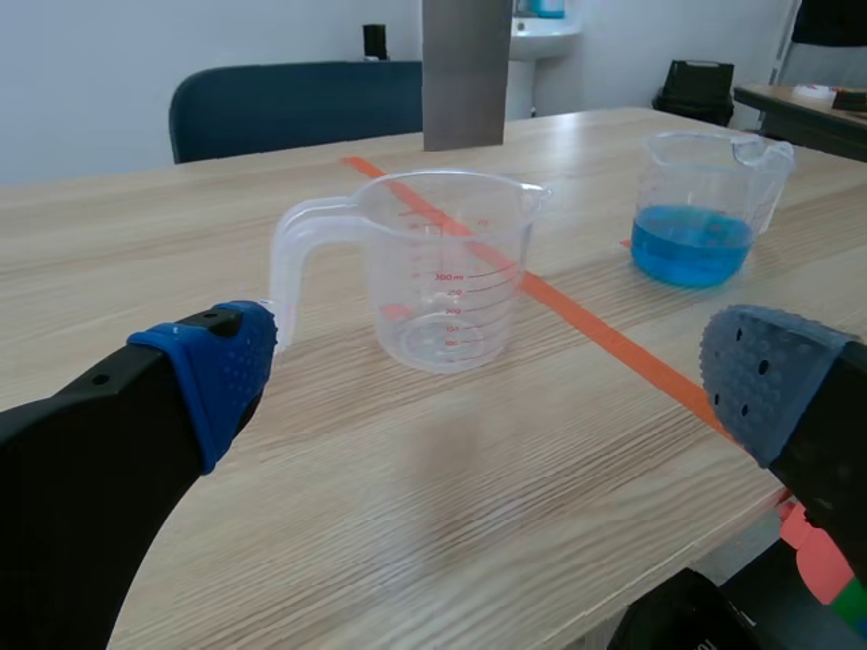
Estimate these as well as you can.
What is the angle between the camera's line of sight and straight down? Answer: Approximately 56°.
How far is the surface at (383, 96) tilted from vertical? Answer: Approximately 34°.
